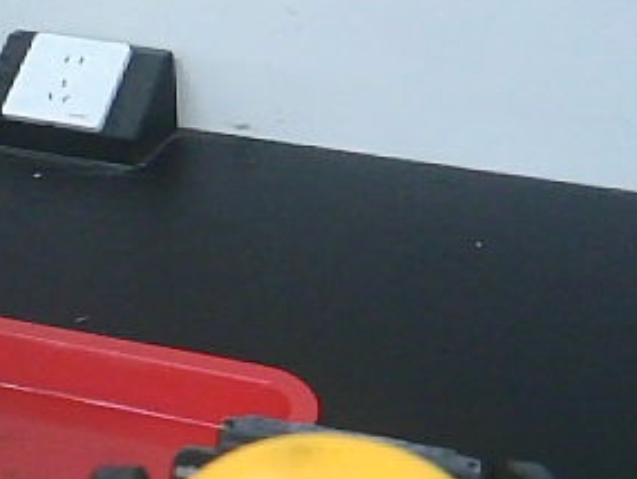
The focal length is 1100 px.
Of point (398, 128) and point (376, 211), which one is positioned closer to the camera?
point (376, 211)

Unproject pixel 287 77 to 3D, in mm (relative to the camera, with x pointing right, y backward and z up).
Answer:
(-26, -926, 135)

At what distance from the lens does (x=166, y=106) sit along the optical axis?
0.940 meters

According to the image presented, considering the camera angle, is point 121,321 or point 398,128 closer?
point 121,321

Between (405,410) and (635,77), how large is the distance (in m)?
0.371

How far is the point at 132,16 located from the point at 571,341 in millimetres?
471

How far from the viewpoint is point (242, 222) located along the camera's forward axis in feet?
2.675

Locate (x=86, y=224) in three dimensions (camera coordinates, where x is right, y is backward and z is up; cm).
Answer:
(-16.9, -80.3, 1.0)

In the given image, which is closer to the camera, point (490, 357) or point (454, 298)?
point (490, 357)

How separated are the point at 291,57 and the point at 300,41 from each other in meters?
0.016

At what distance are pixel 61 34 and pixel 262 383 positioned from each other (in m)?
0.492

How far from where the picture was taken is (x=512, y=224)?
32.70 inches

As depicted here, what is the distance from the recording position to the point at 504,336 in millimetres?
693

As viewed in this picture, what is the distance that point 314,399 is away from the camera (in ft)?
1.891

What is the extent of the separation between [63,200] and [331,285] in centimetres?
23.0

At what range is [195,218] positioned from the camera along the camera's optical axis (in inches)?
32.26

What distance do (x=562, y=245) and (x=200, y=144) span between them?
0.318 meters

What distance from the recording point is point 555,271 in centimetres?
76.9

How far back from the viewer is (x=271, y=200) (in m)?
0.850

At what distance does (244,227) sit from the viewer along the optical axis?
812 mm

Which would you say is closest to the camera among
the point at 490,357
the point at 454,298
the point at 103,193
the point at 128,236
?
the point at 490,357

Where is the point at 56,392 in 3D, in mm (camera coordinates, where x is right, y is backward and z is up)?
(-146, -615, -86)

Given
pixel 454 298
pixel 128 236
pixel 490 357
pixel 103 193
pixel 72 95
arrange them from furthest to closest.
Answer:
pixel 72 95, pixel 103 193, pixel 128 236, pixel 454 298, pixel 490 357
